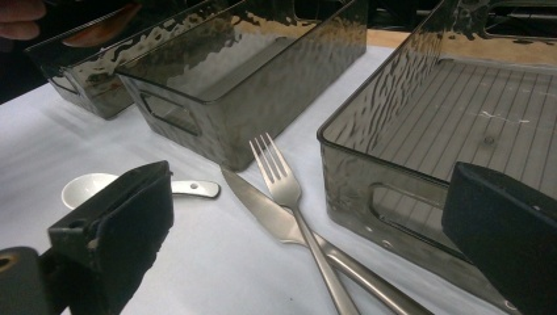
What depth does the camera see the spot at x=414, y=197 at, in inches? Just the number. 5.3
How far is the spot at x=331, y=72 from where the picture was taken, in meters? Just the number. 0.320
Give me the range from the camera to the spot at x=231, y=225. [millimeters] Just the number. 217
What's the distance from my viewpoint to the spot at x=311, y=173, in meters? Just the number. 0.240
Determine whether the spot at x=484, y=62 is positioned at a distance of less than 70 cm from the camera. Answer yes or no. yes
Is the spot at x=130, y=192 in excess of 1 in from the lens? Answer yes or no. yes
